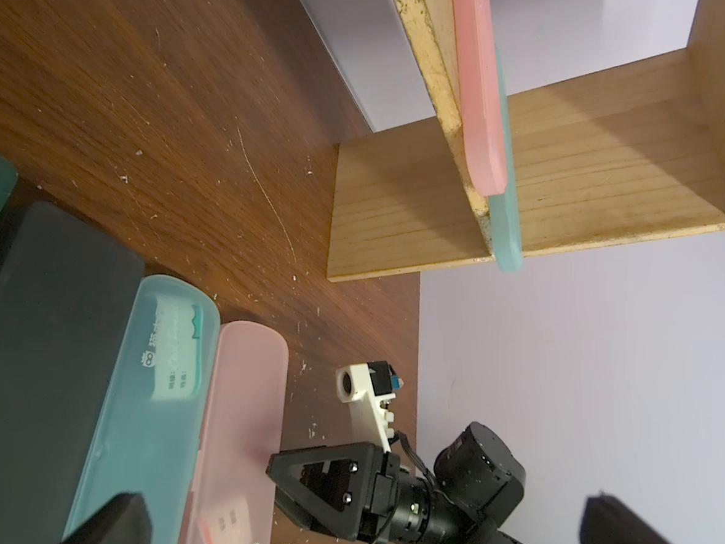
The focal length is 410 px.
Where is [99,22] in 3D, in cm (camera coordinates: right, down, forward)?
(-17.7, -15.8, 28.6)

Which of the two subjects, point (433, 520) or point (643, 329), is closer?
point (433, 520)

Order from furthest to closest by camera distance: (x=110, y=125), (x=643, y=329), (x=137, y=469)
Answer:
(x=643, y=329) > (x=110, y=125) > (x=137, y=469)

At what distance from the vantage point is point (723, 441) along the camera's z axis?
621mm

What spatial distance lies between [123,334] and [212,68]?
243 millimetres

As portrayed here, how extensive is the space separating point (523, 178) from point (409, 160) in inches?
5.85

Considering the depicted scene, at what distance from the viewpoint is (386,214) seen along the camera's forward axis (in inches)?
20.48

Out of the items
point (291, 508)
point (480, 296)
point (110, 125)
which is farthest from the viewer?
point (480, 296)

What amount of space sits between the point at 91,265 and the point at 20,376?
62mm

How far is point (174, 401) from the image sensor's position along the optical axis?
0.290m

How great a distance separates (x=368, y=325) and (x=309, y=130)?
27.6 cm

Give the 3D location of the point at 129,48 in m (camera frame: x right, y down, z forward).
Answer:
(-0.168, -0.151, 0.305)

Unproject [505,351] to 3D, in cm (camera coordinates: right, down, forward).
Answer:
(28.0, 14.7, 80.0)

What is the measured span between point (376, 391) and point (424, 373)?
0.482 metres

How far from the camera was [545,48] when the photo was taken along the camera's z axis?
1.934 ft

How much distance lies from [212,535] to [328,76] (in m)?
0.529

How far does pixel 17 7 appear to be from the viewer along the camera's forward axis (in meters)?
0.243

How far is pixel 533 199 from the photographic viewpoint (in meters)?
0.438

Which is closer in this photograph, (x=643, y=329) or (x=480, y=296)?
(x=643, y=329)

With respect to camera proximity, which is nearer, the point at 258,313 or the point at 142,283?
the point at 142,283

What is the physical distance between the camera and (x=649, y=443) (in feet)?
2.160

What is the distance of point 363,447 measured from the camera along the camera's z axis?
1.112 feet

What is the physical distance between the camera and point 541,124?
461 millimetres
